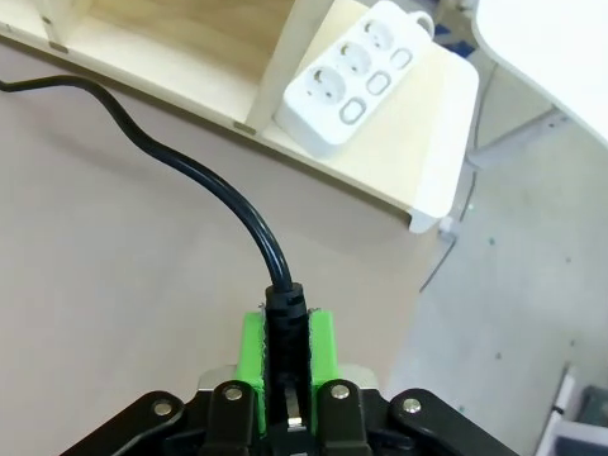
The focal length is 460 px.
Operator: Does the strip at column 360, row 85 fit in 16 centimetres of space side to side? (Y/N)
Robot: Y.
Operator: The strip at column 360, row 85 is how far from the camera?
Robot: Approximately 39.5 centimetres.
